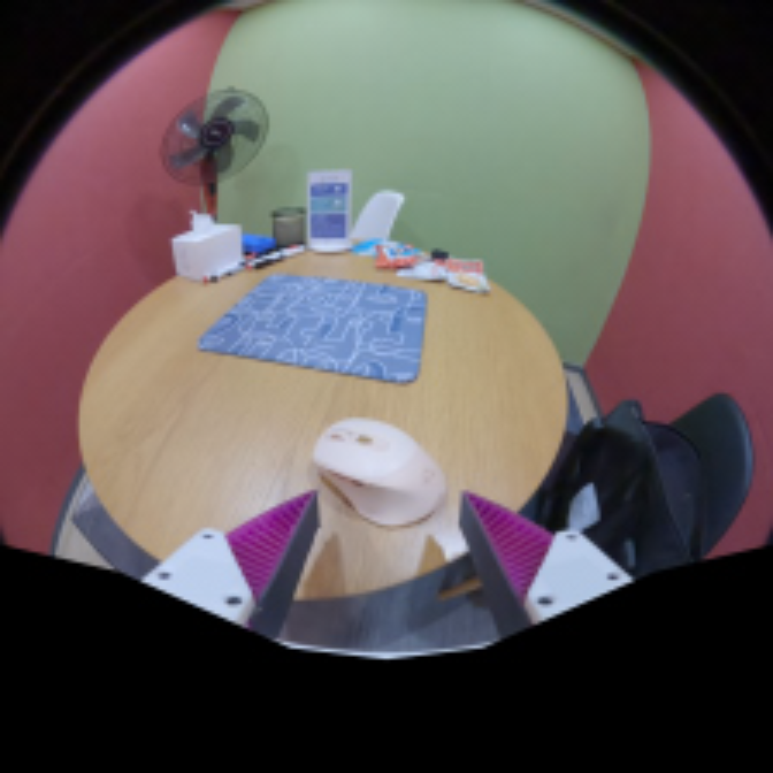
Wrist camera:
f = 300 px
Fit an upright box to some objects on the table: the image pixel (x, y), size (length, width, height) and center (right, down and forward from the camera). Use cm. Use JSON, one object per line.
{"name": "beige computer mouse", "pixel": [381, 471], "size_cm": [10.4, 6.1, 3.9], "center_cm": [-0.8, 6.6, 22.8]}

